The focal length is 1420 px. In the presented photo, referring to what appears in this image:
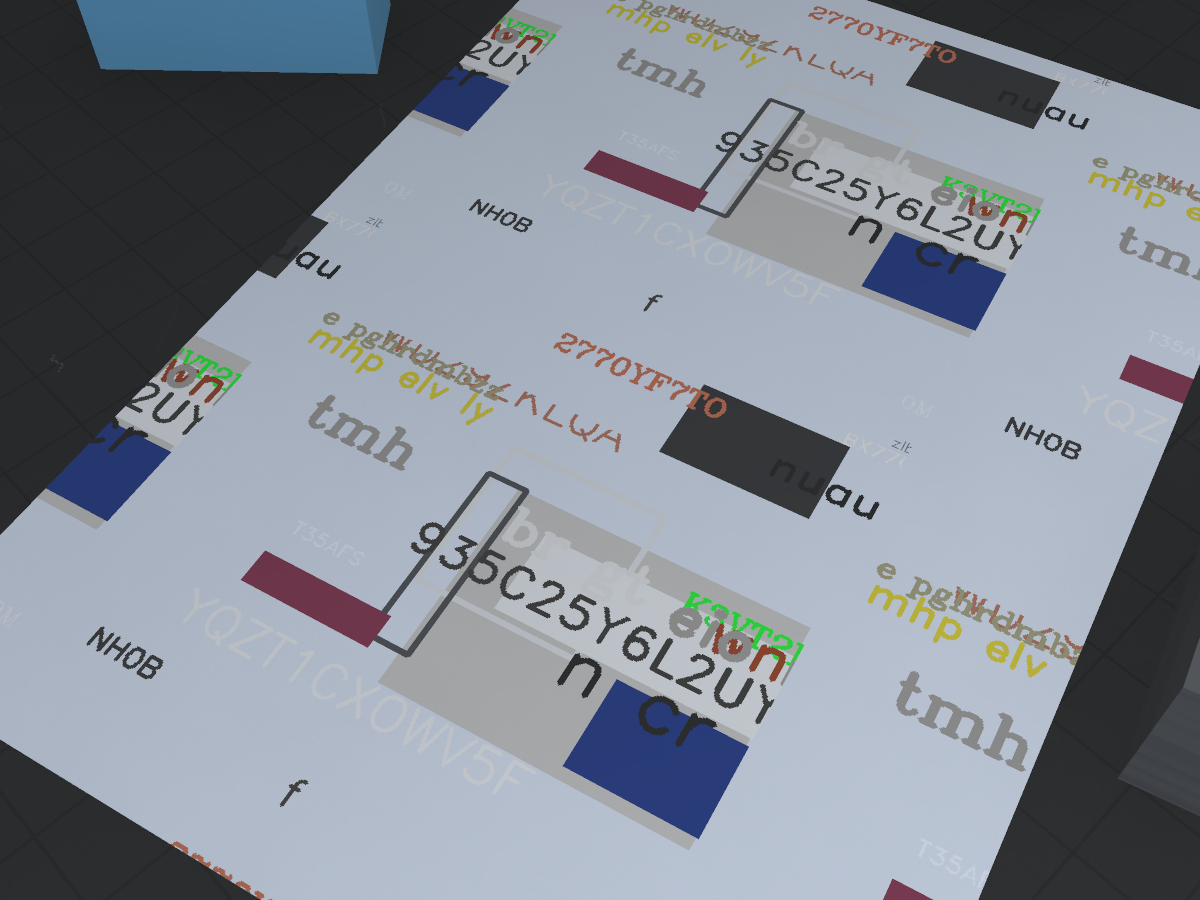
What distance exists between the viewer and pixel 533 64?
39.5cm

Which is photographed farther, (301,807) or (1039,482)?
(1039,482)

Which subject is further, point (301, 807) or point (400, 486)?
point (400, 486)

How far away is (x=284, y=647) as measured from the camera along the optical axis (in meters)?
0.287

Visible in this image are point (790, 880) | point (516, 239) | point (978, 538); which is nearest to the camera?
point (790, 880)

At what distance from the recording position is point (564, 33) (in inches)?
15.86

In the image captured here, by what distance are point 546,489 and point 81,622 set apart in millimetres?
100

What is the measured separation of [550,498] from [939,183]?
5.48 inches

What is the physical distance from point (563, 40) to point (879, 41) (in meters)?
0.089

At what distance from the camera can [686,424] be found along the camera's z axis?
12.61 inches

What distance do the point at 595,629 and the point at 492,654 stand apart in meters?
0.022

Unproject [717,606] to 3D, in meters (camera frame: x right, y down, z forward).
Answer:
(0.024, 0.032, 0.292)

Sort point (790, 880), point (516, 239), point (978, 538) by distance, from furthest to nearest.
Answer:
point (516, 239) > point (978, 538) > point (790, 880)

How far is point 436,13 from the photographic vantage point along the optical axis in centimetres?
40.9

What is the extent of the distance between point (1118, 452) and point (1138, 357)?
1.16 inches

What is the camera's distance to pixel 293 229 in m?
0.357

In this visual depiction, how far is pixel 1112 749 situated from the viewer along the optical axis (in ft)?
0.898

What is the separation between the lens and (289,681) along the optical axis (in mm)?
282

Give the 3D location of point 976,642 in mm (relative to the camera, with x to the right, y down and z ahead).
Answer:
(76, 39, 287)

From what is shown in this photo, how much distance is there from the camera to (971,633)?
0.946 ft

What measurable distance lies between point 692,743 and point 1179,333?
159 millimetres

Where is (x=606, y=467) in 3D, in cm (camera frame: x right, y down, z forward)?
(0.1, 0.4, 31.3)

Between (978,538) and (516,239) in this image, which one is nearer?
(978,538)
